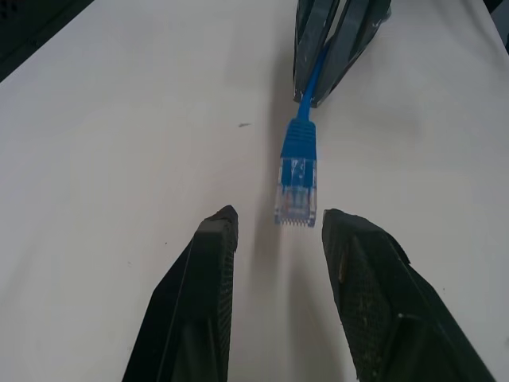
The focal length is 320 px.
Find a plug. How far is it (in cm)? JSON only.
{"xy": [296, 187], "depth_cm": 9.6}
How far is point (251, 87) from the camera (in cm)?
21.1
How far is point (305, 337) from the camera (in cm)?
12.4
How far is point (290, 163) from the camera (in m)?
0.103
